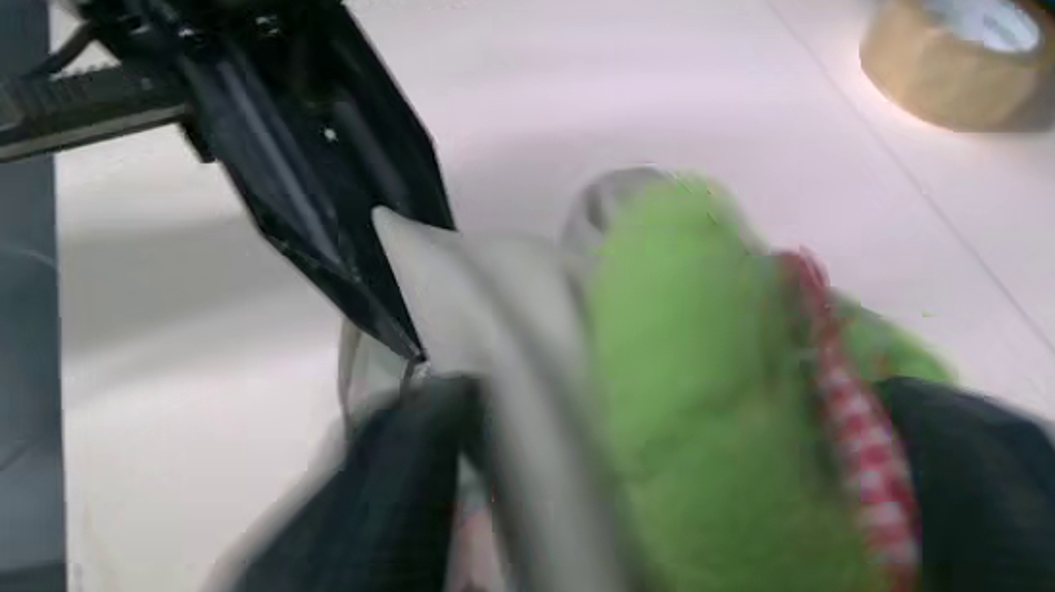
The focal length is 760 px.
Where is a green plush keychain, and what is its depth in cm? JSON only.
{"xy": [744, 525], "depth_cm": 8.2}
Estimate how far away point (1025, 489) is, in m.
0.07
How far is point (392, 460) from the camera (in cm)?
7.8
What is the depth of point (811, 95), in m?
0.42
